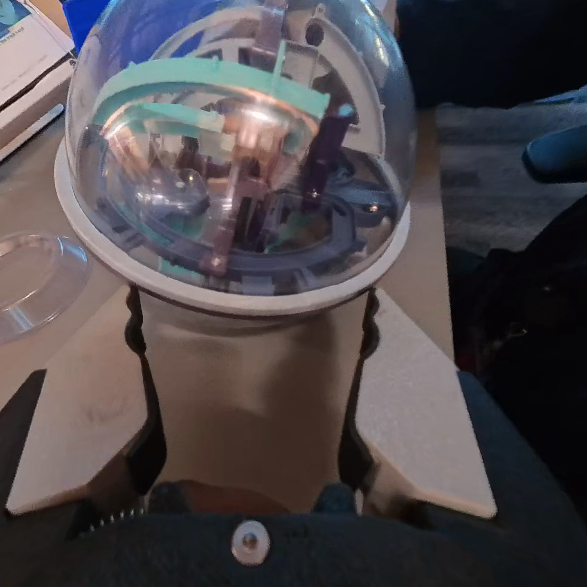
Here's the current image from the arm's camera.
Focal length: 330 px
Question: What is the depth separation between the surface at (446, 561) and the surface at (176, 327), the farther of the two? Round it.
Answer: About 16 cm.

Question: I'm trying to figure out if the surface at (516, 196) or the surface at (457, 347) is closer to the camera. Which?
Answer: The surface at (457, 347).

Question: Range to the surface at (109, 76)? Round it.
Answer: About 11 cm.

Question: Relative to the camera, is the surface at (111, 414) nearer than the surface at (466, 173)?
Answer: Yes.

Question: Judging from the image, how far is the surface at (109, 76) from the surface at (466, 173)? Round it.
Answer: About 168 cm.

